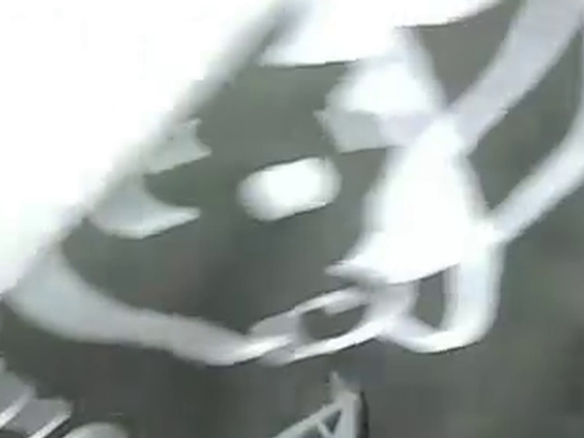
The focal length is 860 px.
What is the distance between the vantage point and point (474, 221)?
0.592 feet

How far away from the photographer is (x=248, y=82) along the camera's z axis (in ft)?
0.595

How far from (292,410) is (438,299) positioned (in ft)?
0.135

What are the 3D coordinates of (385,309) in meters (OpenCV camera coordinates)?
(0.020, 0.020, 0.185)

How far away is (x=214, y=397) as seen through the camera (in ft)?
0.629

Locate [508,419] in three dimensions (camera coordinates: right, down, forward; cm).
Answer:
(4.8, 4.5, 18.7)

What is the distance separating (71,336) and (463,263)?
8.6 cm

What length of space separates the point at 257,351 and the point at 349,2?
7.6 cm

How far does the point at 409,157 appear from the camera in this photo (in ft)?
0.589

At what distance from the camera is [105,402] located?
0.641 ft

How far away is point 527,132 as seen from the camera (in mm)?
174

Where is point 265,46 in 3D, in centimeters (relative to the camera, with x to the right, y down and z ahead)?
(-0.5, -3.5, 17.9)

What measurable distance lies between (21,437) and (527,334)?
0.377 feet

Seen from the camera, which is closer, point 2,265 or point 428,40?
point 428,40

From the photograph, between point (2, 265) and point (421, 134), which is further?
point (2, 265)

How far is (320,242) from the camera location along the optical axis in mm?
184

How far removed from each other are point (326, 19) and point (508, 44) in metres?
0.037

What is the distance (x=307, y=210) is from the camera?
18.3 cm

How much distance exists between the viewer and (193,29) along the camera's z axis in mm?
182
